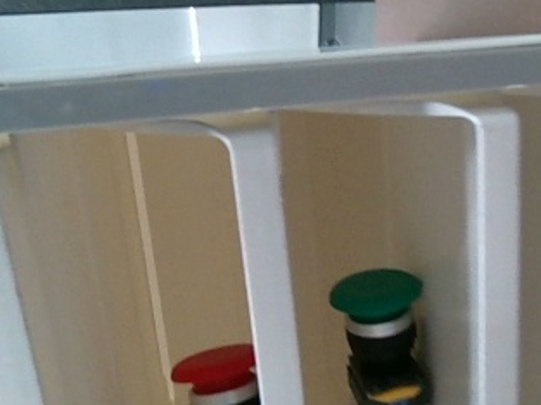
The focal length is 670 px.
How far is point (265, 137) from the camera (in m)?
0.168
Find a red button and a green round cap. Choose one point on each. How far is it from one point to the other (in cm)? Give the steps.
Red button: pixel (222, 367), depth ≈ 25.9 cm
Green round cap: pixel (375, 296), depth ≈ 27.5 cm
Gap in the image plane ≈ 6.5 cm
Depth gap = 27.5 − 25.9 = 1.6 cm
Distance = √(gap in the image plane² + depth gap²) = √(6.5² + 1.6²) = 6.7 cm
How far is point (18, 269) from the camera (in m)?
0.165
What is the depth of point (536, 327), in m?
0.292
